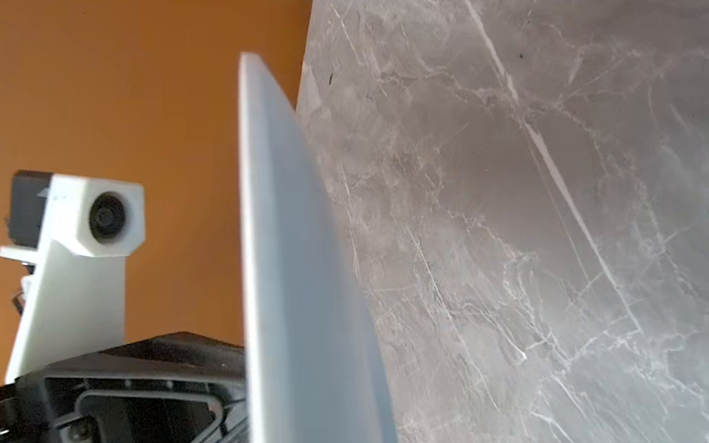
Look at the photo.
The estimated depth of the point at (532, 68) from the camera is 301 mm.
The camera is separated from the point at (419, 288) by 369 mm.
Relative to the camera, the point at (74, 388) sits at a depth of 183 mm.
